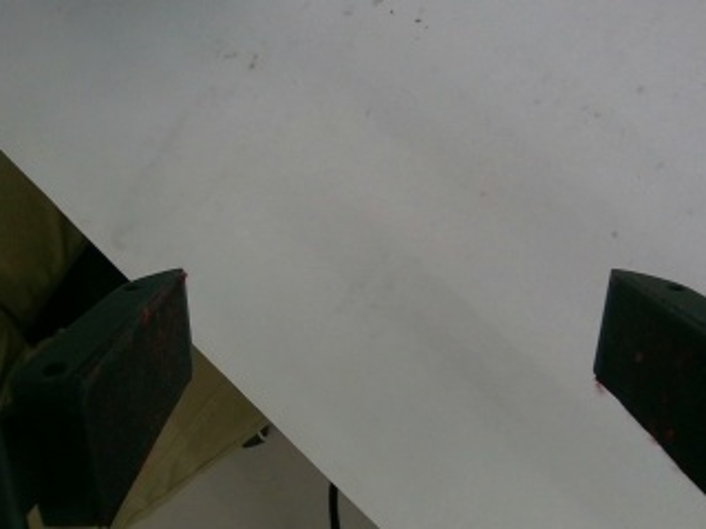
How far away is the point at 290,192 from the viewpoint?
11.14 inches

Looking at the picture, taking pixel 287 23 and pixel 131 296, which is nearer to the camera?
pixel 131 296

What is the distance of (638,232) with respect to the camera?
254mm

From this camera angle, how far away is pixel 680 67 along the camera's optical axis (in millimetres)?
257

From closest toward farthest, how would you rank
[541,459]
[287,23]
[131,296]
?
[131,296]
[541,459]
[287,23]

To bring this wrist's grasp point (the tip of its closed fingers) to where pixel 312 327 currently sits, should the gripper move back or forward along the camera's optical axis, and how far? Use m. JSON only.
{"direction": "forward", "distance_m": 0.163}

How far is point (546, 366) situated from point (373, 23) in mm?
219

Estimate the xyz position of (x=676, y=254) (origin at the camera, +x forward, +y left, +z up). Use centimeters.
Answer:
(25.1, -16.9, 0.5)

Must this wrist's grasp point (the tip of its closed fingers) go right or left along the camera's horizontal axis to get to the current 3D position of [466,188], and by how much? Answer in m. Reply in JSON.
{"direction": "right", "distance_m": 0.056}

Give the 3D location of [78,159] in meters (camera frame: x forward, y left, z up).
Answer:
(0.305, 0.177, 0.068)

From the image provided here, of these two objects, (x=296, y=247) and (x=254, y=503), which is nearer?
(x=296, y=247)

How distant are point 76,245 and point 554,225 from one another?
48.6 cm

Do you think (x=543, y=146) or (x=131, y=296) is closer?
(x=131, y=296)

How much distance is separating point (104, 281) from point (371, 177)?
38.0 cm

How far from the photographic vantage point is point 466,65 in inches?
10.77

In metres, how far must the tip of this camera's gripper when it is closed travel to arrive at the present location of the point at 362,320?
0.16

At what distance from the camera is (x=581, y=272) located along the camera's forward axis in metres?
0.26

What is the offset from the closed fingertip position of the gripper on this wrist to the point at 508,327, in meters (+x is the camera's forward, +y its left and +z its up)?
(0.148, -0.077, -0.028)

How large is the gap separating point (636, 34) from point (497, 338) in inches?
7.20

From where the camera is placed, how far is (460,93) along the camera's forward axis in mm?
273

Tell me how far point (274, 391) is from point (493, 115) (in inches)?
7.87

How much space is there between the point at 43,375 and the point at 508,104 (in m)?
0.27

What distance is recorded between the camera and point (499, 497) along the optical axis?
25.5 cm

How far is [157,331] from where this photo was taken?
0.08m

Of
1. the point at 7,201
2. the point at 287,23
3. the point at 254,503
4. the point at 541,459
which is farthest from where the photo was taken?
the point at 254,503

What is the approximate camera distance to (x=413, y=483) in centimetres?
26.2

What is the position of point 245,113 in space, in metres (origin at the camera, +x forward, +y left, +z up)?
(0.291, 0.065, 0.092)
